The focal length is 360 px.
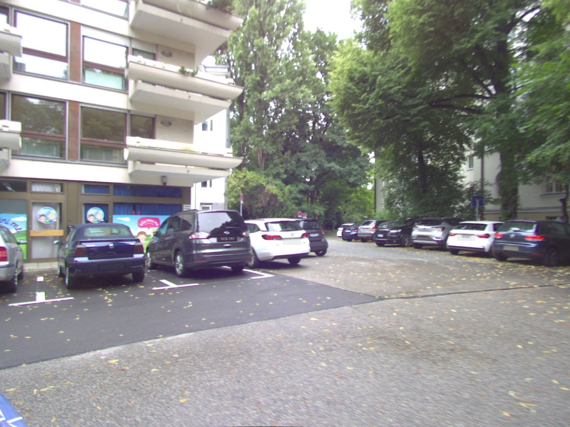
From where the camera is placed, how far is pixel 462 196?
69.6ft

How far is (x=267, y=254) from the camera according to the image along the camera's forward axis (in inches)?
398

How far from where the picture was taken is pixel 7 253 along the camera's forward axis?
655 centimetres

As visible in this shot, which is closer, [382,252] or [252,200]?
[382,252]

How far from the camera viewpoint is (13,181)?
449 inches

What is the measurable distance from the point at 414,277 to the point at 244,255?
4.24 metres

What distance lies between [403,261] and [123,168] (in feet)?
35.0

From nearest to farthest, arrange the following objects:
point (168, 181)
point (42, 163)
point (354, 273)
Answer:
point (354, 273) < point (42, 163) < point (168, 181)

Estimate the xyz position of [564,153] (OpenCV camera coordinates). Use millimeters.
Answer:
(7594, -1588, 10079)

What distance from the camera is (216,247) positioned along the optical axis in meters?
8.60

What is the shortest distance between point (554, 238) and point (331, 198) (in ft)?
129

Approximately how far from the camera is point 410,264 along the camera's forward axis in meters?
11.5

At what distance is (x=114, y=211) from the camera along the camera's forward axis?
43.0 ft

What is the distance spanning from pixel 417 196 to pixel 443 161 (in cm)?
592

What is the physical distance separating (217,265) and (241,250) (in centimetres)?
72

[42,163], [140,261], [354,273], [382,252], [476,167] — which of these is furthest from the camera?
[476,167]

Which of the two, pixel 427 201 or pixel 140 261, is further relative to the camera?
pixel 427 201

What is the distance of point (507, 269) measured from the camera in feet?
34.8

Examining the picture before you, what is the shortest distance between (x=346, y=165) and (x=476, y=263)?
31.3 meters

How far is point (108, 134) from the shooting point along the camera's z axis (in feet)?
58.7

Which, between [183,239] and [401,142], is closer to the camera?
[183,239]

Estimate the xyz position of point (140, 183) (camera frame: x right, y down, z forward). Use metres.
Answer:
(-5.57, -1.11, 13.45)

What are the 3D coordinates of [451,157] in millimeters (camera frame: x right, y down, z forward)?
(12387, -4047, 27139)
